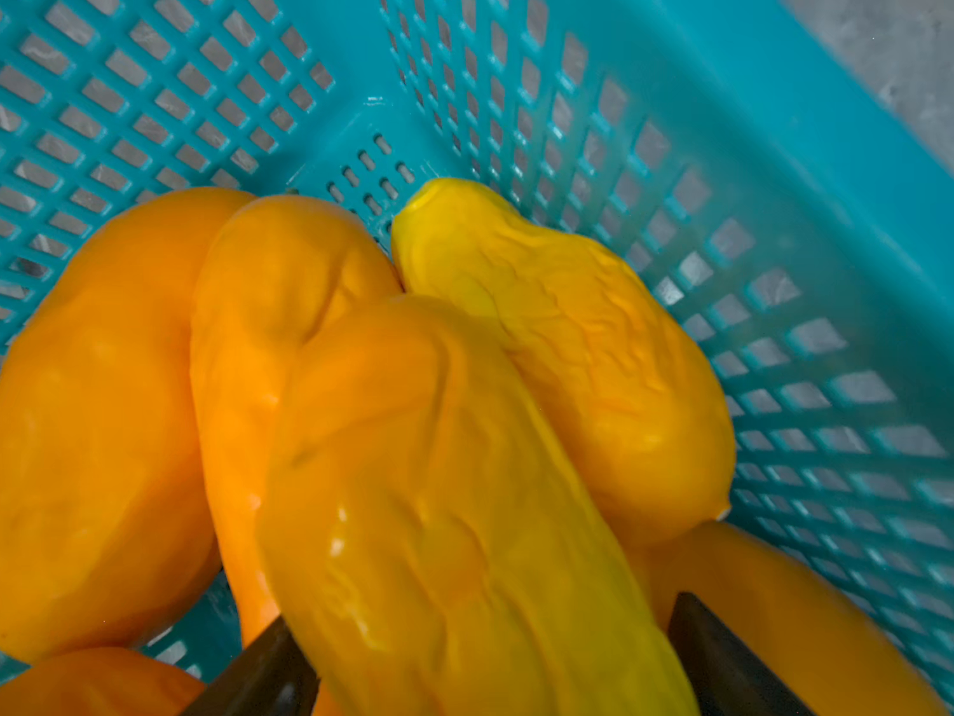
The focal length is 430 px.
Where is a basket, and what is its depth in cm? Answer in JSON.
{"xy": [668, 128], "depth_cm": 6.9}
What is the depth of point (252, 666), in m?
0.073
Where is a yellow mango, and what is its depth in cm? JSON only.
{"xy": [621, 379], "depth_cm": 8.8}
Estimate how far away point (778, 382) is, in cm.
9.0
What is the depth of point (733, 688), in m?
0.073
